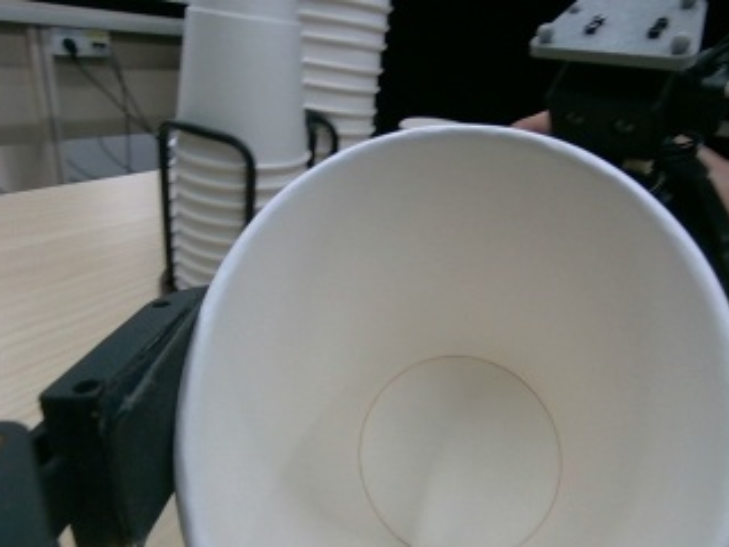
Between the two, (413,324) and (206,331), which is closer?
(206,331)

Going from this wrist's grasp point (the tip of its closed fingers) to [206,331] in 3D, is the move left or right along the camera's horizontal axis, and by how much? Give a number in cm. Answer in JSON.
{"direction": "left", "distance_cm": 3.9}

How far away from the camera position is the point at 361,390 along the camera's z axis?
121 mm

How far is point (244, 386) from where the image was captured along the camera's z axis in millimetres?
87

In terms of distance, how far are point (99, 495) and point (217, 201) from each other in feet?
0.736

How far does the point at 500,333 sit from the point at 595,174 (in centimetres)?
4.8

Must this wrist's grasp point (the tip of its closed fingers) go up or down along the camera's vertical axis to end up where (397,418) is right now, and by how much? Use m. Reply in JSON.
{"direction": "down", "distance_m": 0.029}

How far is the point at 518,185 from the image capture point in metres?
0.090

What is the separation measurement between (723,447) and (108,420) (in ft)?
0.267

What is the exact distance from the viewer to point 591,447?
0.307 feet

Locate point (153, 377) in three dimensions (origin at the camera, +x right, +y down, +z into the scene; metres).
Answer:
(-0.030, 0.015, 0.071)

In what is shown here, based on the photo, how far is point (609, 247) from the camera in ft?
0.273

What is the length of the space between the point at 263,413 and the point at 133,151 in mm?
1170

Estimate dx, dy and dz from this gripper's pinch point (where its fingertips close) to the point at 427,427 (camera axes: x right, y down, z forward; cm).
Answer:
(0.2, 3.1, 0.9)

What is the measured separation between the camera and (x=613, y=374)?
0.088 metres

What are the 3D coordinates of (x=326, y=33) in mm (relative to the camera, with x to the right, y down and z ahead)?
(-22, -143, 294)

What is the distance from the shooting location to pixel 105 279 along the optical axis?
0.333m

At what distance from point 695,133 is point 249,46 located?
0.202m

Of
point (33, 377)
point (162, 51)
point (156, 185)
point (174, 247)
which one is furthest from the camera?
point (162, 51)

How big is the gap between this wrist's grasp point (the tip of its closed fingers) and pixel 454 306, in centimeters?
1.0

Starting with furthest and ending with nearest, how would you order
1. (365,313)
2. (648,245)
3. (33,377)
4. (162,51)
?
(162,51) → (33,377) → (365,313) → (648,245)

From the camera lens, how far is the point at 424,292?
0.116m

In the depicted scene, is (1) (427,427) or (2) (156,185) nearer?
(1) (427,427)

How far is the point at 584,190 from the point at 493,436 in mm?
63

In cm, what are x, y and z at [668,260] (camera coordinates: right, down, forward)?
(4.6, -0.2, 7.3)

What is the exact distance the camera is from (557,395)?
0.108m
